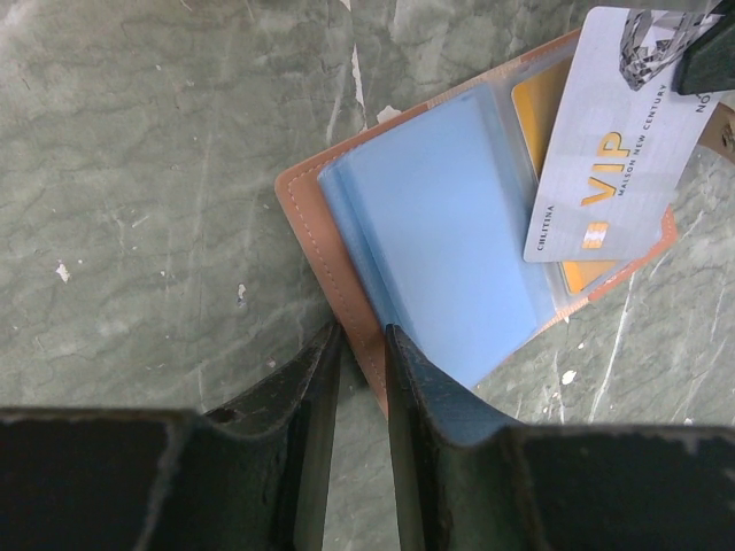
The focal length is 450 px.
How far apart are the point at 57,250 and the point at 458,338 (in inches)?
5.03

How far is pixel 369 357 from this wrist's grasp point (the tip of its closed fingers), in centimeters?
1.2

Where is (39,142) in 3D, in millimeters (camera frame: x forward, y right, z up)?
(112, -82, 34)

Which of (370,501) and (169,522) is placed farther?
(370,501)

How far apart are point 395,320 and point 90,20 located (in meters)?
0.120

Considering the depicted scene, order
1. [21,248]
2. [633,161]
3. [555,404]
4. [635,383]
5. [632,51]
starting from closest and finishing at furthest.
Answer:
1. [21,248]
2. [632,51]
3. [633,161]
4. [555,404]
5. [635,383]

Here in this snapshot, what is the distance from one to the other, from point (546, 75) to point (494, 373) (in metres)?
0.115

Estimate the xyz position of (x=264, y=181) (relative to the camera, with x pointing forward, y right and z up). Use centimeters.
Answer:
(13.6, -3.1, 2.9)

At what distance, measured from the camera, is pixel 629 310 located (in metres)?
0.214

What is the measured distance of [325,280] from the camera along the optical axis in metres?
0.146

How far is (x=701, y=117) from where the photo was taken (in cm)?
14.8

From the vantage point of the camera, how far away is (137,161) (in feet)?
0.397

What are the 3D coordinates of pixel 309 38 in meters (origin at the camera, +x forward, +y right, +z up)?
(0.133, -0.017, 0.072)

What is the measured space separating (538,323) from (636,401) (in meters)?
0.098

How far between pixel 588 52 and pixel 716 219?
0.496ft

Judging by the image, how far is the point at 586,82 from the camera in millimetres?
140

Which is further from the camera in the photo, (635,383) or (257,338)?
(635,383)

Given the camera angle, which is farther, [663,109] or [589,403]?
[589,403]

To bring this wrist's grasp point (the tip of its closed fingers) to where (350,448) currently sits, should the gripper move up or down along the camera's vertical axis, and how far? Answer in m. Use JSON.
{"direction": "down", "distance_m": 0.044}

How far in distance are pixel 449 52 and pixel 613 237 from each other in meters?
0.094

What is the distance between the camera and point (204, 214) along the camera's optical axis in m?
0.130

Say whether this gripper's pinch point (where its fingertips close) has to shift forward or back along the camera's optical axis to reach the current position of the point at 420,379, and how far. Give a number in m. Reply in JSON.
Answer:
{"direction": "back", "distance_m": 0.050}

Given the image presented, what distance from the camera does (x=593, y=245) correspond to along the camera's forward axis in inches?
6.86

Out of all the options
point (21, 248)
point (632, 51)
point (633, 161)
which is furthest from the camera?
point (633, 161)

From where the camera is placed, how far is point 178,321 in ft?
0.436

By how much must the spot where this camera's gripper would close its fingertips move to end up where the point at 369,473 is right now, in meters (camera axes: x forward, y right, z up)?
(0.021, 0.000, -0.056)

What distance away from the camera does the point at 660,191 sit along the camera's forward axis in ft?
0.539
